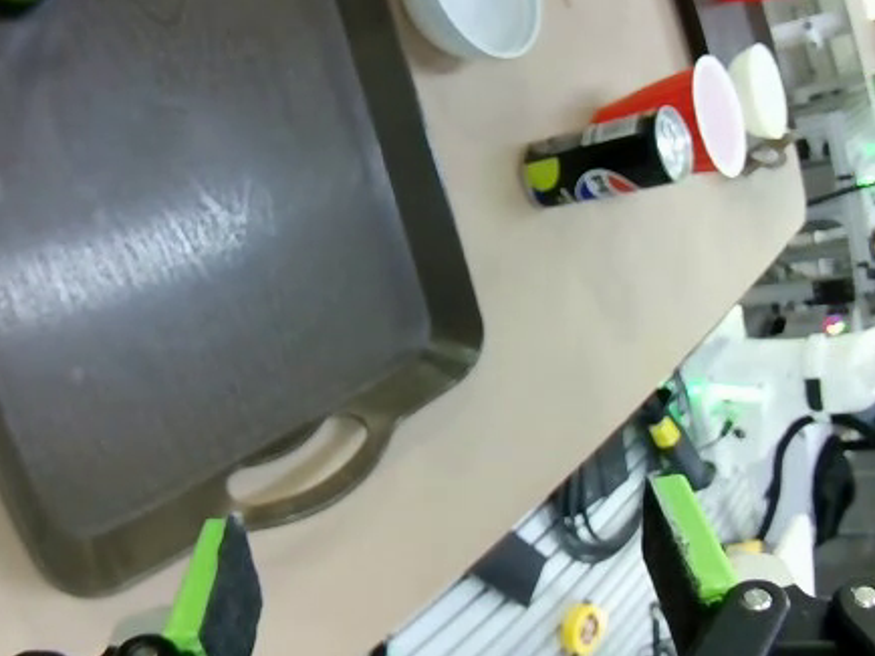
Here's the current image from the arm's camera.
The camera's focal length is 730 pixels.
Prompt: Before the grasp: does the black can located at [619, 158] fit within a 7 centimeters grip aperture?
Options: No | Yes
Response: Yes

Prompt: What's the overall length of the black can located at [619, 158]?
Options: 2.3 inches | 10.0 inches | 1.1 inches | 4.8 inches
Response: 4.8 inches

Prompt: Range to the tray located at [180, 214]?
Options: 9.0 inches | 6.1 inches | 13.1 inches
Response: 13.1 inches

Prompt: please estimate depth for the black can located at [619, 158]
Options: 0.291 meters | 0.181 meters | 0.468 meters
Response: 0.468 meters

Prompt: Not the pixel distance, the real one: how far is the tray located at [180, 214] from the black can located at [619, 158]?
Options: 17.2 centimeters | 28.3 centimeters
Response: 28.3 centimeters

